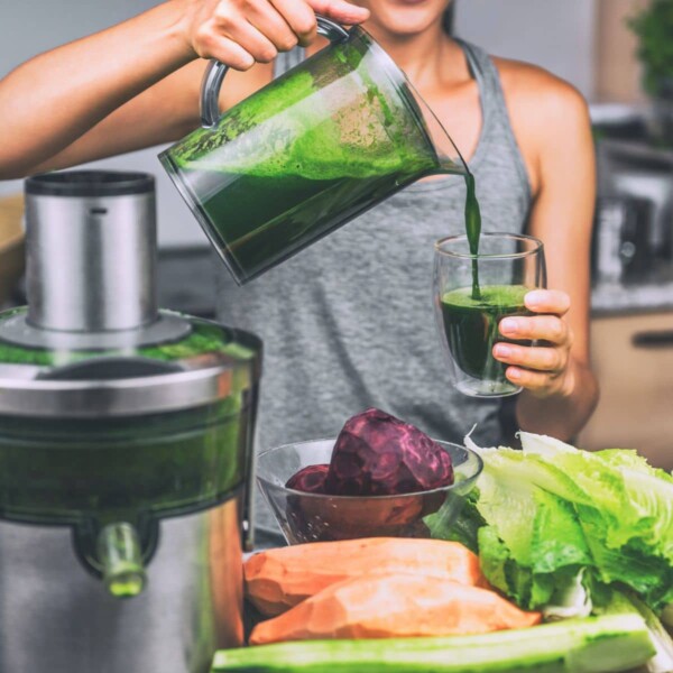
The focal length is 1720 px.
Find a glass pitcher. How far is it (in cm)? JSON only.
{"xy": [305, 151], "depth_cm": 116.6}
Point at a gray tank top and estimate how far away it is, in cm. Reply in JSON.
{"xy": [377, 301], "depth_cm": 176.0}
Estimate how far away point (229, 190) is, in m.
1.168
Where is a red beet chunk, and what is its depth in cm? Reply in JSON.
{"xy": [385, 458], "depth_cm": 111.8}
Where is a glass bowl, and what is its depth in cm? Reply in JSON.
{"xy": [358, 507], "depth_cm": 111.9}
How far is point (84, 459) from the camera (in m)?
0.970
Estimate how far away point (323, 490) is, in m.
1.142
